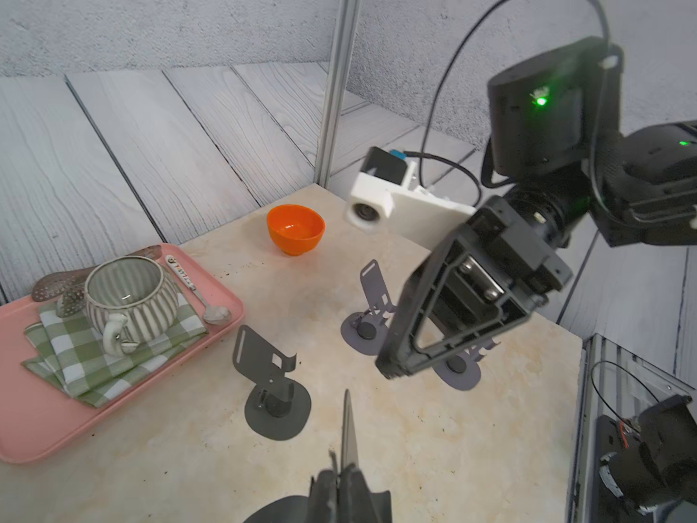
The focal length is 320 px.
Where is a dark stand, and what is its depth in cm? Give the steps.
Pixel: (274, 411)
Edge pixels: (262, 337), (285, 440)
Span in the image = sqrt((285 - 262)^2 + (440 - 337)^2) = 106 px
Real span ≈ 12.5 cm
Depth = focal length * real span / span in the image = 320 * 12.5 / 106 = 37.7 cm
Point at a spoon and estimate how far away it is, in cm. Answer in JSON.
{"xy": [218, 314], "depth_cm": 46.5}
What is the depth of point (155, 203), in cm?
52.6
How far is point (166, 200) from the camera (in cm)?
54.0
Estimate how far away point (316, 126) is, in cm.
74.1
